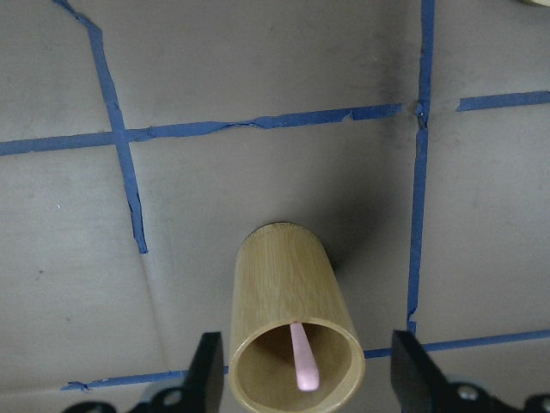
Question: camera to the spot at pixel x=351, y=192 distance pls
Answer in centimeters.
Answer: Somewhere near 33.3 cm.

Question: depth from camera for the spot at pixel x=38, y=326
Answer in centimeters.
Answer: The spot at pixel x=38, y=326 sits about 36.3 cm away.

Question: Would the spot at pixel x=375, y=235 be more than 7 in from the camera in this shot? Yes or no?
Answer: yes

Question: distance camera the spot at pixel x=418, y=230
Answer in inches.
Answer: It's roughly 13.8 in from the lens.

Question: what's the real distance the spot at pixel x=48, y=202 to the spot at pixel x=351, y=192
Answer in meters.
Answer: I get 0.247 m.

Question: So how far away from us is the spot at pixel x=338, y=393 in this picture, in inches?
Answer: Looks like 9.9 in.

